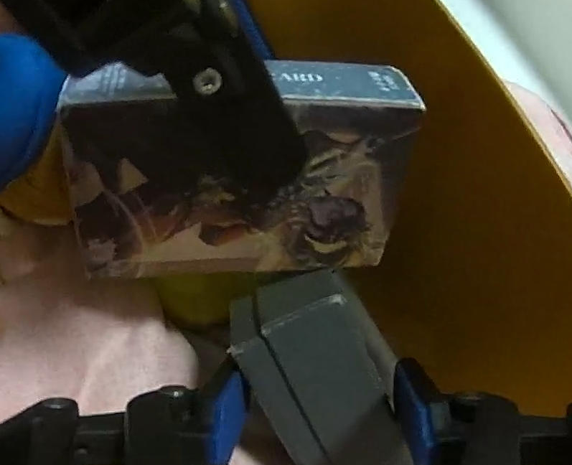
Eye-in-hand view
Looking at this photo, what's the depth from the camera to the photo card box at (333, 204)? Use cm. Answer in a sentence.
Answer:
The camera is 14.1 centimetres from the photo card box at (333, 204).
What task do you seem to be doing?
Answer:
Picking up a grey box
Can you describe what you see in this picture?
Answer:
A plain grey box sits between the gripper's blue and black fingers, near a box with a dark printed picture, with a yellow-brown panel on the right and pale pink fabric on the left.
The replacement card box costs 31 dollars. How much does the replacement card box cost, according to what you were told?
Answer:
The replacement card box costs 31 dollars.
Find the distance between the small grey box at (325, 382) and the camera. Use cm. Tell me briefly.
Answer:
It's roughly 12.9 centimetres from the lens.
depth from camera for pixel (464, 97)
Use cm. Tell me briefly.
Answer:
Maybe 13.7 centimetres.
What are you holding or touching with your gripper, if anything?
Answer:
Your gripper's fingers are on either side of a plain grey box and seem to be touching it.
